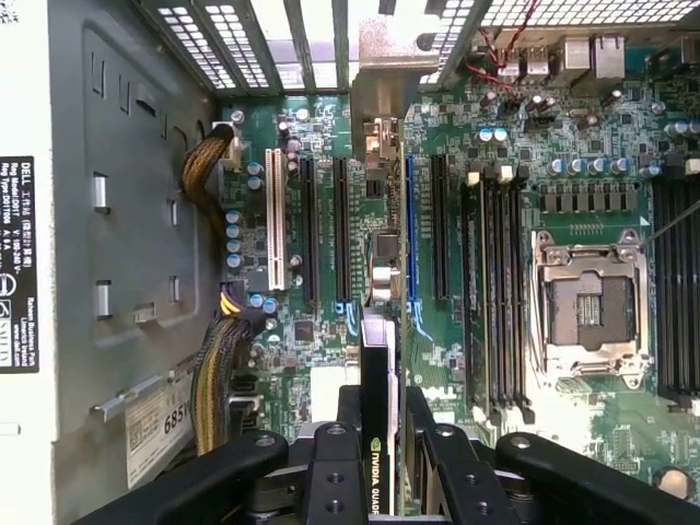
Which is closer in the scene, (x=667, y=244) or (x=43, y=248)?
(x=43, y=248)

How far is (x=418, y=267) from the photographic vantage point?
0.893 feet

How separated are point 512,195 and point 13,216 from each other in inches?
9.70

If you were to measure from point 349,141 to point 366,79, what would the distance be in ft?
0.444

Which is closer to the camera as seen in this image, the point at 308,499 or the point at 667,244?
the point at 308,499

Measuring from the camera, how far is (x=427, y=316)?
0.273 m

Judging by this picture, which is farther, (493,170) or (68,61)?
(493,170)

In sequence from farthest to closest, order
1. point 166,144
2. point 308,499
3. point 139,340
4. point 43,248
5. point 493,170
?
point 493,170, point 166,144, point 139,340, point 43,248, point 308,499

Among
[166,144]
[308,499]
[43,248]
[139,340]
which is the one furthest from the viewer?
[166,144]

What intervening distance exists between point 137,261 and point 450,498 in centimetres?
15.2

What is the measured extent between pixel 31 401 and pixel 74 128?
8.7 centimetres

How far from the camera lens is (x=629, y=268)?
26.9cm

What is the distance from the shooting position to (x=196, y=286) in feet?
0.799

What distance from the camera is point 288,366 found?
272 mm

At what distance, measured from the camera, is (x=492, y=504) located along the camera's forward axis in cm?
7.9

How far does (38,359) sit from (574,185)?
286 millimetres

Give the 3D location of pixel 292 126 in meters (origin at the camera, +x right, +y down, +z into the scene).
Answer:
(-0.037, -0.089, 0.272)

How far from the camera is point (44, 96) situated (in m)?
0.128

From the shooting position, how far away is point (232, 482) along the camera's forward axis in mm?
94

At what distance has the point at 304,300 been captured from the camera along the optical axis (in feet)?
0.887

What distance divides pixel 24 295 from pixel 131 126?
0.270 feet

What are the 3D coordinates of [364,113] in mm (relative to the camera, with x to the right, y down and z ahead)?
(5, -57, 159)

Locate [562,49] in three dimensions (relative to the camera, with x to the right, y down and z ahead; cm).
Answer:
(12.3, -12.7, 24.9)
